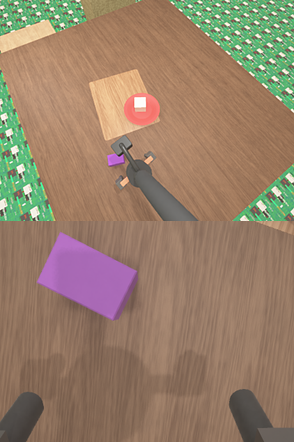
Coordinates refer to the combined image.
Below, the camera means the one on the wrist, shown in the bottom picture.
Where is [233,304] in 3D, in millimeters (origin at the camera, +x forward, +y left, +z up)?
(235, -81, 26)

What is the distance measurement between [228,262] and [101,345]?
0.14 metres

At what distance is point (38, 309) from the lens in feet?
0.76

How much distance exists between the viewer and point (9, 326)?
0.23 metres

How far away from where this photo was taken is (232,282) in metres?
0.23

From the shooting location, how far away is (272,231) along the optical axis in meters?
0.23

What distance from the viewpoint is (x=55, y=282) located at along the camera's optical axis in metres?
0.18

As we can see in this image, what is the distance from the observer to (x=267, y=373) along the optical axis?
0.24 metres

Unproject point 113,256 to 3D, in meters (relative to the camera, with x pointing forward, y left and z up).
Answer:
(0.230, 0.030, 0.069)

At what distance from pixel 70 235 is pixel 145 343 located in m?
0.12

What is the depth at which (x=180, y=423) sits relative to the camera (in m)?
0.24

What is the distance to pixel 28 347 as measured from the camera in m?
0.23

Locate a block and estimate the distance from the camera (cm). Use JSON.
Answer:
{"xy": [88, 277], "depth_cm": 18.5}

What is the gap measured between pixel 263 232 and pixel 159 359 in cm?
15.1
